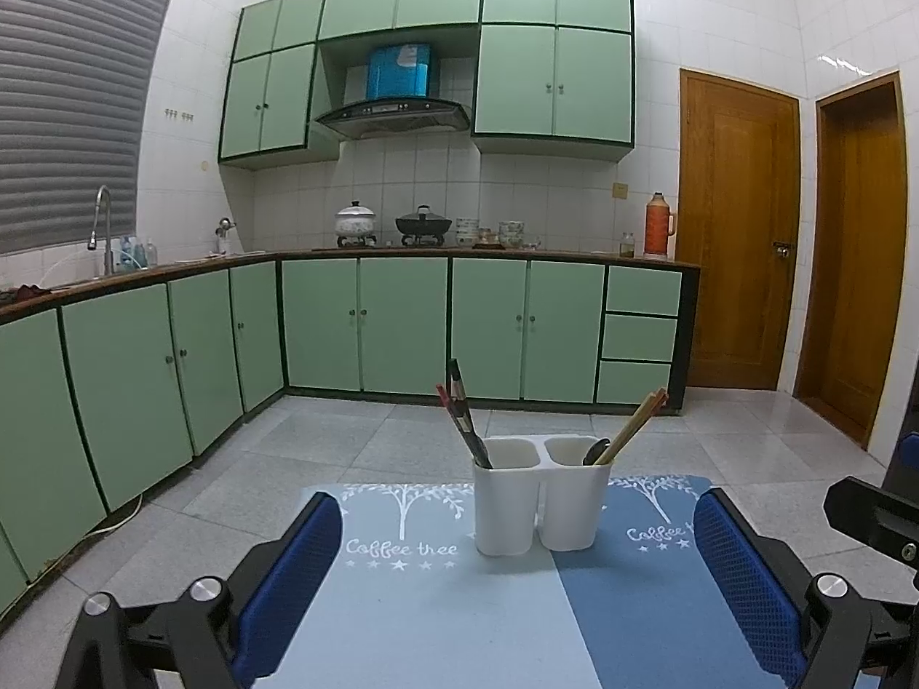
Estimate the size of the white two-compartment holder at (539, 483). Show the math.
Actual span ≈ 14.0 cm
Edges: (474, 496), (604, 493)
Apparent span = √((604 − 474)² + (496 − 493)²) = 130 px
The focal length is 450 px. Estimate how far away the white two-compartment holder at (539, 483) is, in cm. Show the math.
Depth = focal length × actual span ÷ apparent span = 450 × 14.0 ÷ 130 = 48.5 cm
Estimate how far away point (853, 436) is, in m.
1.927
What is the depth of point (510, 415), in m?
2.173
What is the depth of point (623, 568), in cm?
45.6
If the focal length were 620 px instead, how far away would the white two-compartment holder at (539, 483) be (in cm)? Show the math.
Depth = focal length × actual span ÷ apparent span = 620 × 14.0 ÷ 130 = 66.8 cm
